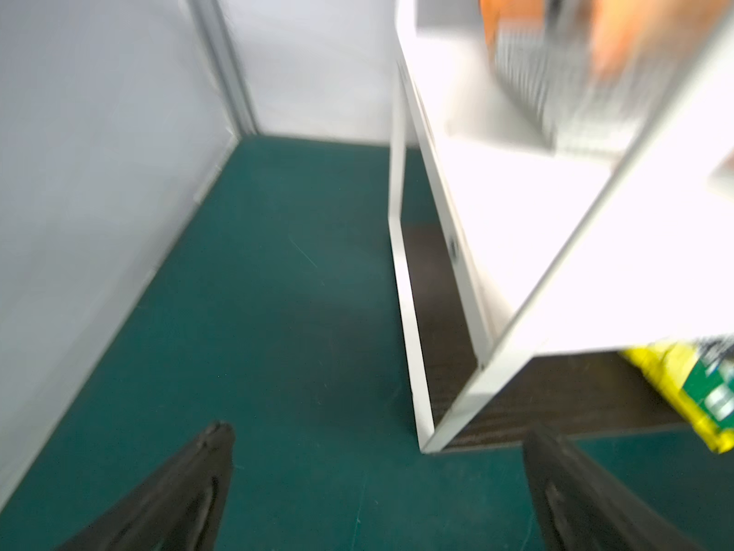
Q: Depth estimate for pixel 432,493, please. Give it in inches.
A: I'd estimate 8.0in.
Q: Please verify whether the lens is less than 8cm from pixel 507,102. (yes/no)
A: No.
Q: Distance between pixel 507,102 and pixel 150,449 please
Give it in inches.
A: The distance is about 11.8in.
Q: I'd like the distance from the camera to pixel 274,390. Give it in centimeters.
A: Estimated at 24.4cm.
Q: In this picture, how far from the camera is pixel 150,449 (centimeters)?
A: It's 22.7cm away.
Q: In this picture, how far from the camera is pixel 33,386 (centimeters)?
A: I'd estimate 25.0cm.
